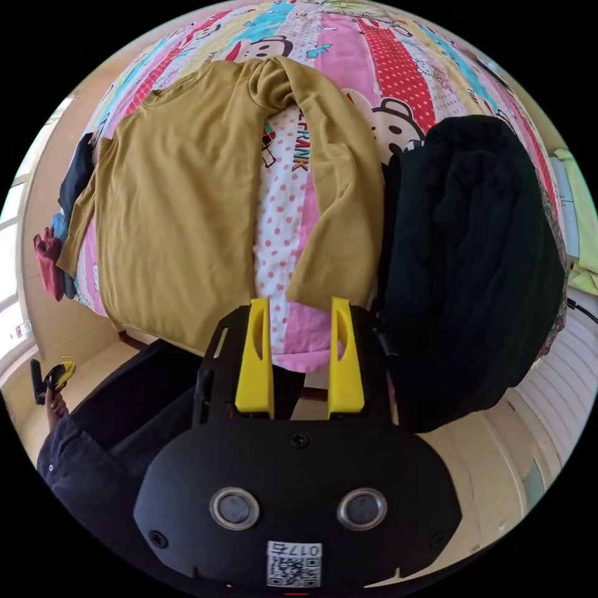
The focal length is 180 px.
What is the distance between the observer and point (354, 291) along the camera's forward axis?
0.178 m

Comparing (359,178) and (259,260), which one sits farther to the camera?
(259,260)

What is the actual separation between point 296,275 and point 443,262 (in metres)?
0.138

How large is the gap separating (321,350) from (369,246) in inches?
5.35

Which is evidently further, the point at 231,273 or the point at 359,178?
the point at 231,273

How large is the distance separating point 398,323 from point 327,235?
0.355 feet

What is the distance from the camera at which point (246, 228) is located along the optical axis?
0.631 ft

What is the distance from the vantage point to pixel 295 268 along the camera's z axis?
0.177m

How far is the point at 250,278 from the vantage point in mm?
205

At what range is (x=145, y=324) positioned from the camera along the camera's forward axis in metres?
0.238

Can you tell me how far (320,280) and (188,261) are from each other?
0.173 metres

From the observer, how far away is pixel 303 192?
0.176m

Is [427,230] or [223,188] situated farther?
[223,188]

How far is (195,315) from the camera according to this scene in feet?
0.714

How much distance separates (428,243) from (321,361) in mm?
174

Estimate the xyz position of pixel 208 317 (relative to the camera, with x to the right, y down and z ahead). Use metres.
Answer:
(-0.122, 0.015, 0.216)

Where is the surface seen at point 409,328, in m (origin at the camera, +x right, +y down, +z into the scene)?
(0.099, 0.019, 0.140)

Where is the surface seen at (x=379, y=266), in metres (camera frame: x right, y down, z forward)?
(0.095, -0.049, 0.194)

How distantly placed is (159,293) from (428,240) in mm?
338

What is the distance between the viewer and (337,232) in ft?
0.517

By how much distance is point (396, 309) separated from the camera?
15.2cm
